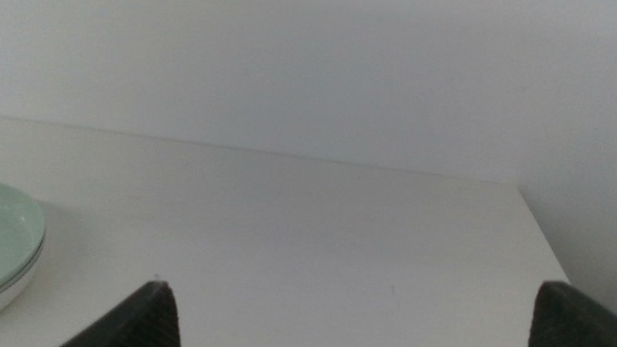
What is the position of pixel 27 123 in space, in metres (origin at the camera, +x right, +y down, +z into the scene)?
(-0.299, -0.053, 0.627)

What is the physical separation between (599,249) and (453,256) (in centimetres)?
28.8

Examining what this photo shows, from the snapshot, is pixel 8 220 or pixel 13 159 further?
pixel 13 159

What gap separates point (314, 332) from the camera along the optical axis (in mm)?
398

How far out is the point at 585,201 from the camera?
0.664m

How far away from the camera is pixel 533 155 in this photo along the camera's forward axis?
64.4 centimetres

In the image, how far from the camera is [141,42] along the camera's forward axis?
61.5 cm

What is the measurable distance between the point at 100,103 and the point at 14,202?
21.5 cm

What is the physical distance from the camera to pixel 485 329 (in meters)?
0.424

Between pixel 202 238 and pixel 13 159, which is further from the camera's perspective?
pixel 13 159

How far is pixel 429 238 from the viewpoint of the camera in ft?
1.743

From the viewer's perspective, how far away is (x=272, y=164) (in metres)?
0.617

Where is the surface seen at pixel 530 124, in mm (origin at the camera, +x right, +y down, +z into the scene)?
(243, -53, 629)

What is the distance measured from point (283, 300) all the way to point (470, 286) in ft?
0.518

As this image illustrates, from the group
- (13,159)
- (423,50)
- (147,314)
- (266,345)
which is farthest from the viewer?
(423,50)

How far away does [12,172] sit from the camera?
0.531m

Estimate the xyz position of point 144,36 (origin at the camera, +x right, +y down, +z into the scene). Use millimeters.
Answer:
(-172, -143, 612)

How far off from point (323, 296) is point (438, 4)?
32.6cm

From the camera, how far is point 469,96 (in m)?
0.620

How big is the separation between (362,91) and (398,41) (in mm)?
65

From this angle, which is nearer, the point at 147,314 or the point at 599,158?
the point at 147,314

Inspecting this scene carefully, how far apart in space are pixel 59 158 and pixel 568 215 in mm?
558

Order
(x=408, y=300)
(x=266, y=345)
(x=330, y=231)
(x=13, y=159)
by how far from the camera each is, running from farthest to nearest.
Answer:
(x=13, y=159) → (x=330, y=231) → (x=408, y=300) → (x=266, y=345)
